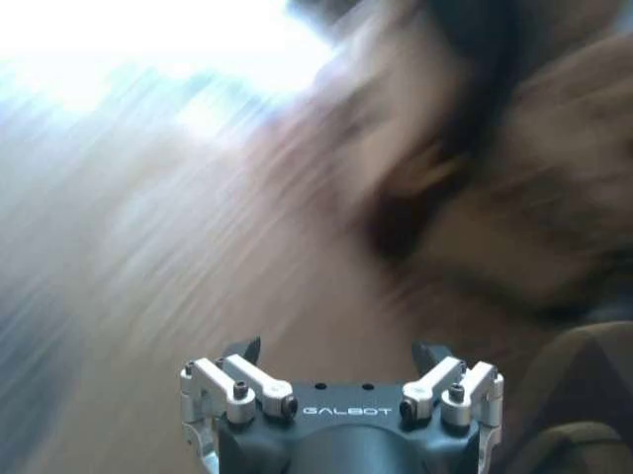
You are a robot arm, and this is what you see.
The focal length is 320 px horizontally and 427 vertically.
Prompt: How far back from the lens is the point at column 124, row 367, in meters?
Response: ~0.533 meters

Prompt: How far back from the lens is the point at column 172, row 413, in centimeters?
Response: ~52.5 centimeters

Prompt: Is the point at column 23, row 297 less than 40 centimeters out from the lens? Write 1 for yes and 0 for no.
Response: 0

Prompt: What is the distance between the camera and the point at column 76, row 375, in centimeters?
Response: ~50.1 centimeters

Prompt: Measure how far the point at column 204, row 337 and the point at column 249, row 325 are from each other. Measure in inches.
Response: ~3.7 inches

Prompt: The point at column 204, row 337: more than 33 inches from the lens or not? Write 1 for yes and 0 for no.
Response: 0

